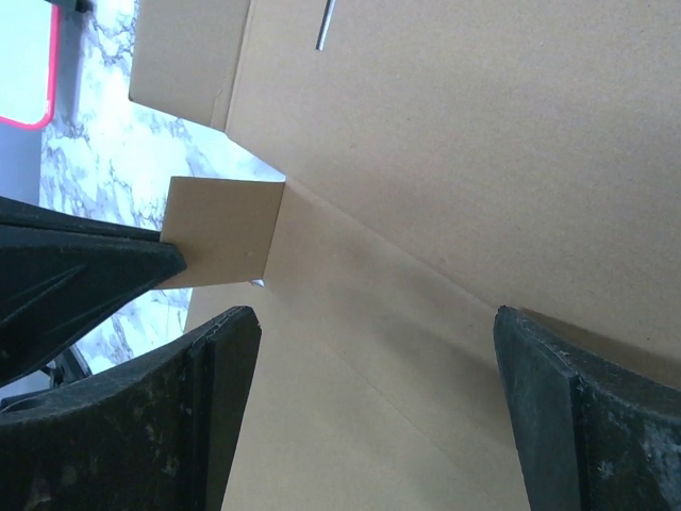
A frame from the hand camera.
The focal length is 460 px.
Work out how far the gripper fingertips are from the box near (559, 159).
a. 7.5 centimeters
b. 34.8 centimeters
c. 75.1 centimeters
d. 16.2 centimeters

a. 7.5 centimeters

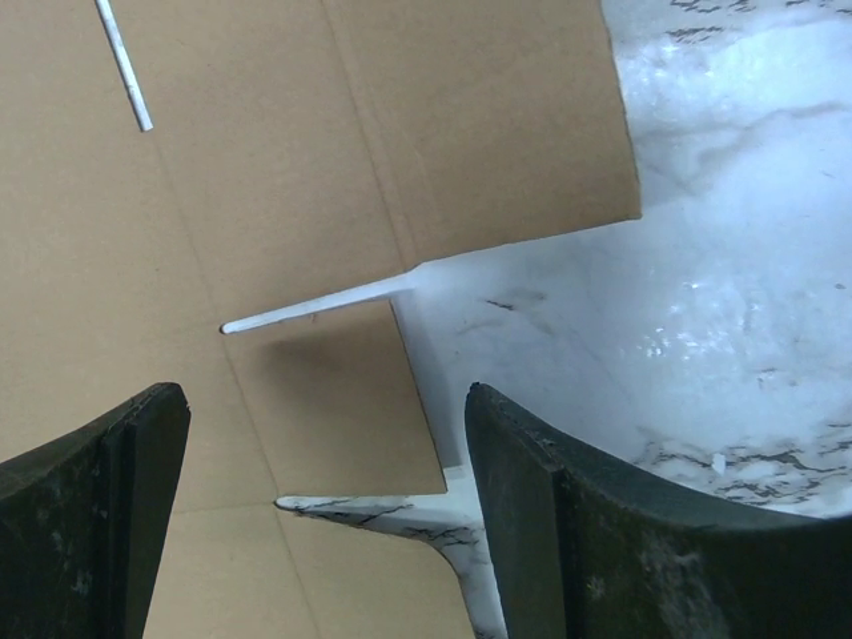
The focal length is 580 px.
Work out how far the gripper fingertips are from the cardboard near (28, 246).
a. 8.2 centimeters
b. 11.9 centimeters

b. 11.9 centimeters

